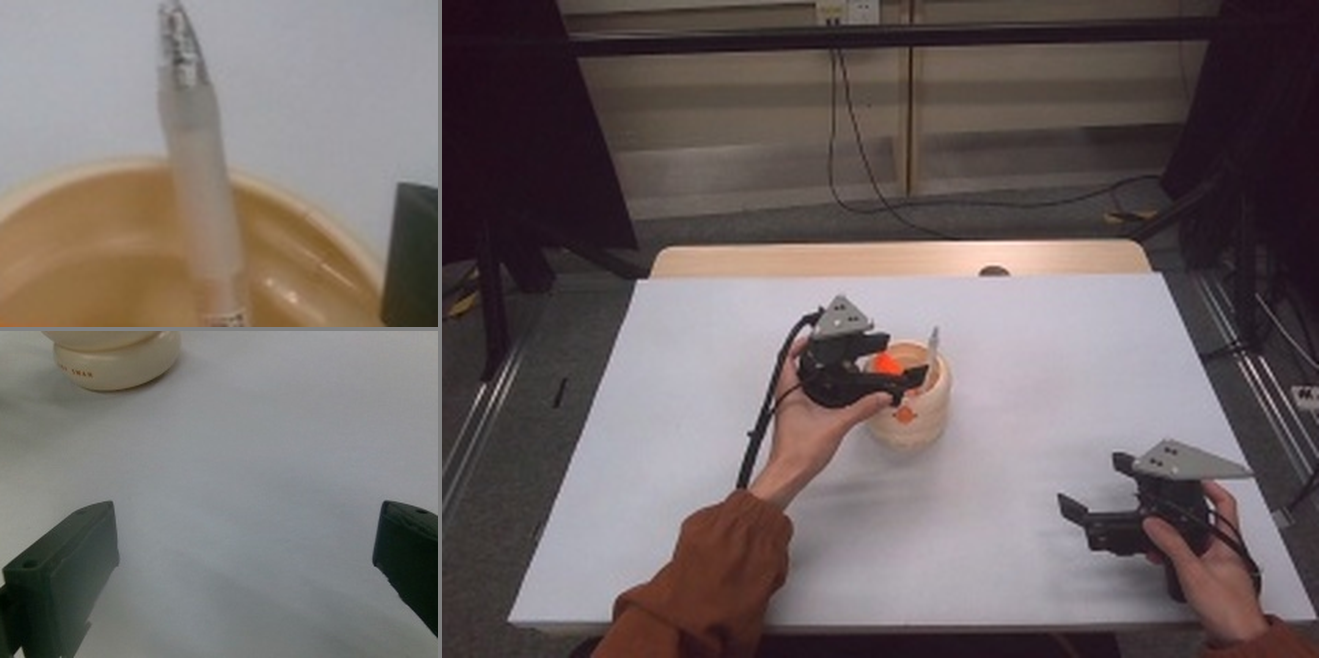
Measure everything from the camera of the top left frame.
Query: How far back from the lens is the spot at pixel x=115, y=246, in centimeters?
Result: Close to 15.4 centimeters.
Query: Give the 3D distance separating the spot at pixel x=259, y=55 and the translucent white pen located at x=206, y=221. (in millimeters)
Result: I'd say 236 millimeters.
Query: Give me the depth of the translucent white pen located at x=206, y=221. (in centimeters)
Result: The depth is 13.5 centimeters.
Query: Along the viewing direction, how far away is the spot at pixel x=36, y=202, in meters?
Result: Approximately 0.130 meters.
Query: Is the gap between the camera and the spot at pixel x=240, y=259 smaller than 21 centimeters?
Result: yep
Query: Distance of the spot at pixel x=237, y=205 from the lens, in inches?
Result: Close to 5.9 inches.
